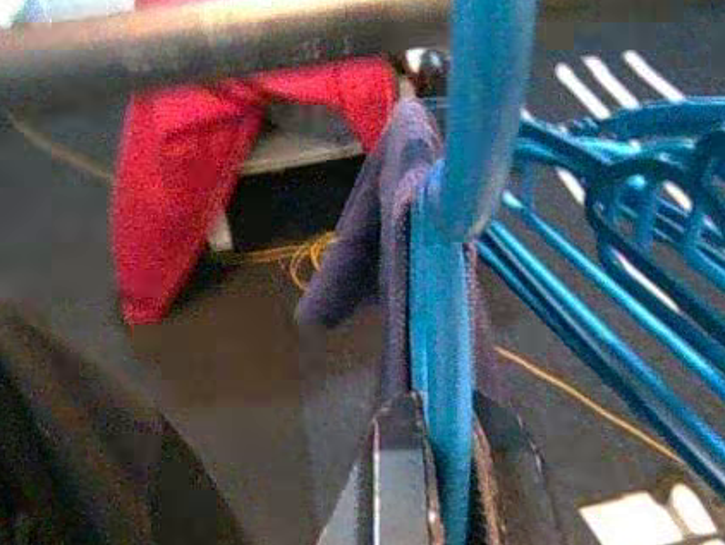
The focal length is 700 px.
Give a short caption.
Gripper beside blue hangers on a rail

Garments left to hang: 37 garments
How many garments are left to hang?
37 garments

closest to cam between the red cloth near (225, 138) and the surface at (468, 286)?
The surface at (468, 286)

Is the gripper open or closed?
It looks closed around something blue and a purple cloth.

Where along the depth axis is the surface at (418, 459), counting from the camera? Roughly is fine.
About 8 cm

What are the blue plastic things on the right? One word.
Hangers

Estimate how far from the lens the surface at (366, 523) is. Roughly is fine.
About 7 cm

